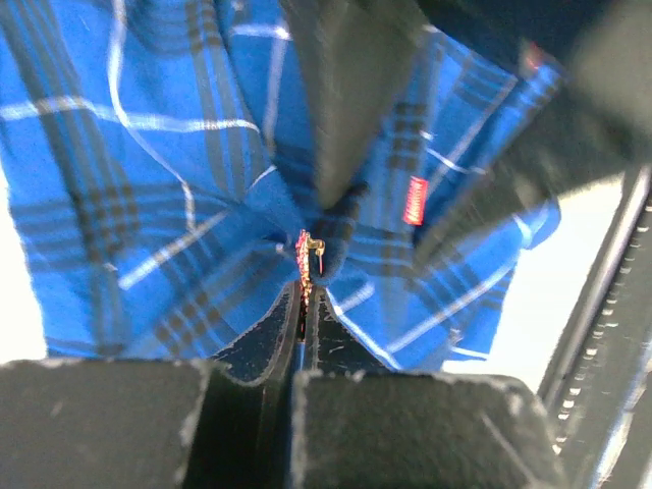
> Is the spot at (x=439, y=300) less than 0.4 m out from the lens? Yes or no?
yes
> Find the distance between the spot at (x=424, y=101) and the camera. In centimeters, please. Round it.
22
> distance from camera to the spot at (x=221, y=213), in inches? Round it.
8
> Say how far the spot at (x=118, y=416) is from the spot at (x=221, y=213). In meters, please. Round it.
0.17
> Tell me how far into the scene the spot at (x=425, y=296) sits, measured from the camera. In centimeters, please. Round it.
25
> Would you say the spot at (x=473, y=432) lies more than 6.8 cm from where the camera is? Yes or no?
no
